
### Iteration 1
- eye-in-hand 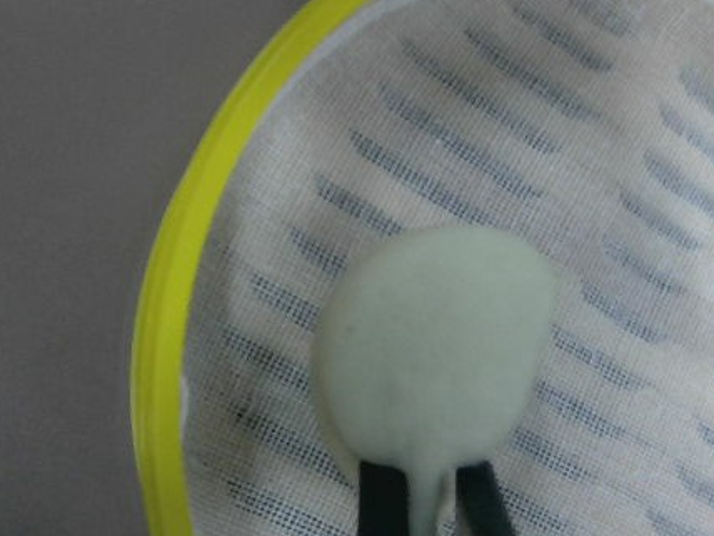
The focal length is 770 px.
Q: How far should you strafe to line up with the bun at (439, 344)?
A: 0.3 centimeters to the right.
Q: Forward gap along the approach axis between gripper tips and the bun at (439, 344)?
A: 0.7 centimeters.

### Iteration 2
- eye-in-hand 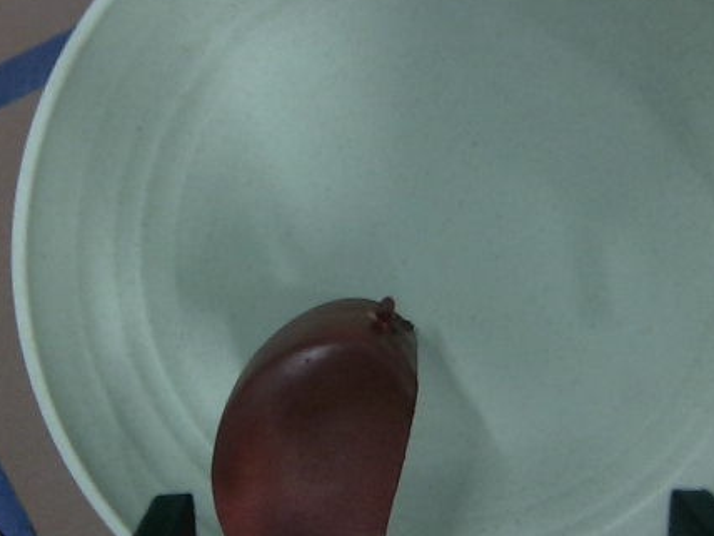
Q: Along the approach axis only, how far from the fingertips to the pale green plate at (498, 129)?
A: 4.0 centimeters.
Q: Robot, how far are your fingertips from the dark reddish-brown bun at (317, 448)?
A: 2.6 centimeters.
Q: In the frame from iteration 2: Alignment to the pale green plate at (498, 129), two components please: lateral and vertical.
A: 2.0 centimeters to the right / 7.9 centimeters up.
